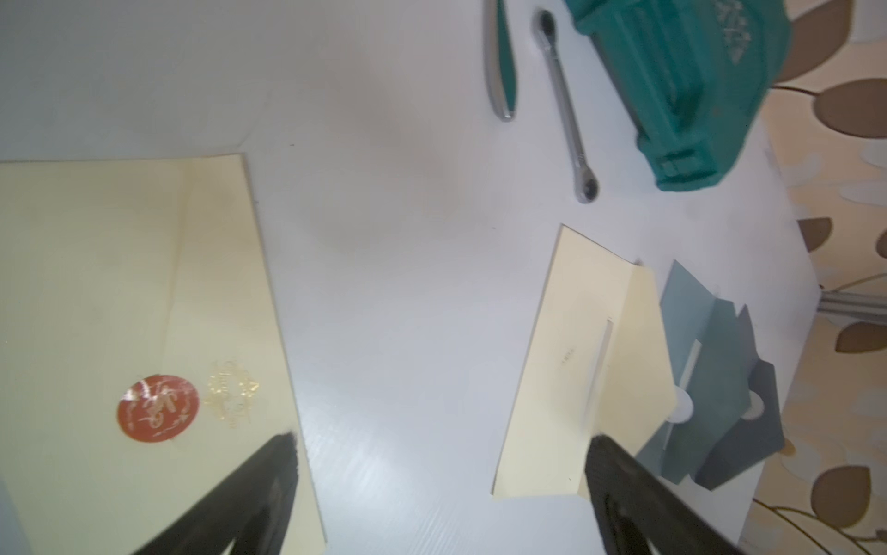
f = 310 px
1. If the gripper must avoid moving toward the red seal, should it shift right or left in the camera image?
[A] right
[B] left
[A] right
2. If something were placed exactly halfway between the cream envelope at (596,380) and the red seal, would it appear to the left of the cream envelope?
[A] yes
[B] no
[A] yes
3. Reading the photo left to right like a line of English text, do you come to the cream envelope after or before the photo's centre?
[A] after
[B] before
[A] after
4. Would the red seal lead if the cream envelope and the red seal got reeled in toward the camera together?
[A] yes
[B] no
[A] yes
